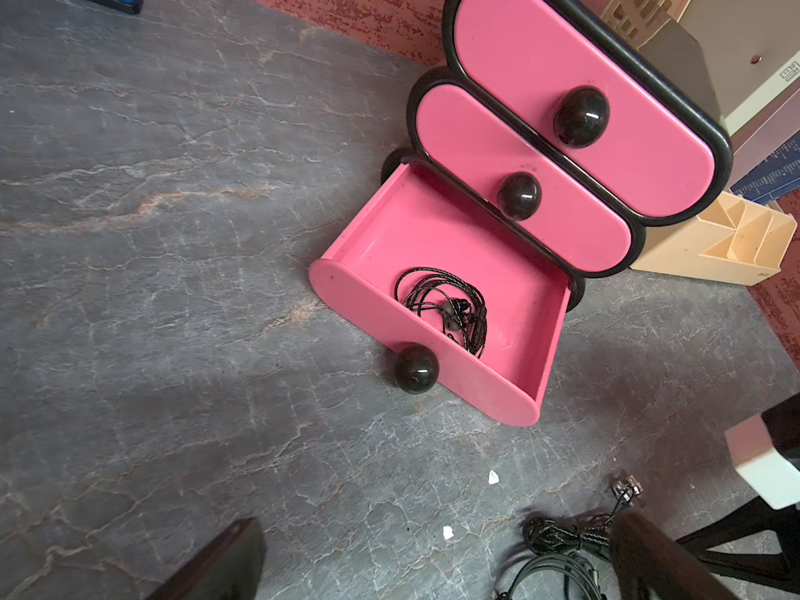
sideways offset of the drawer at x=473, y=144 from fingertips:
2.5 cm right
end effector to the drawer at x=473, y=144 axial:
22.2 cm
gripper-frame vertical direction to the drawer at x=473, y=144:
up
